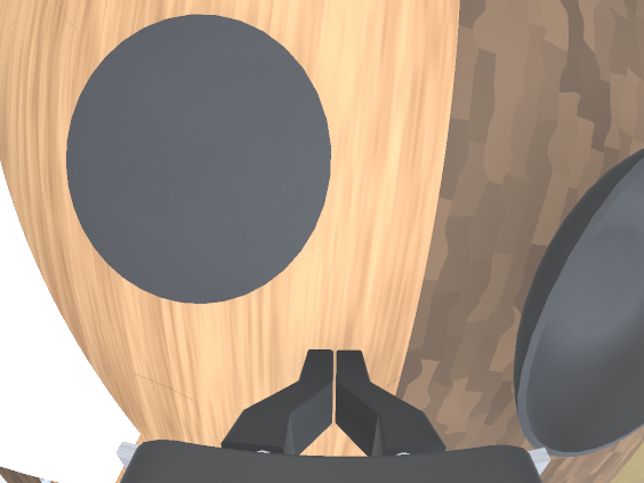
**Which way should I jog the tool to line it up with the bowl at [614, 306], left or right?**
right

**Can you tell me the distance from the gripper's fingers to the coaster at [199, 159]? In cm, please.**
about 9.1 centimeters

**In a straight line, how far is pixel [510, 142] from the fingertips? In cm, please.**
about 10.6 centimeters

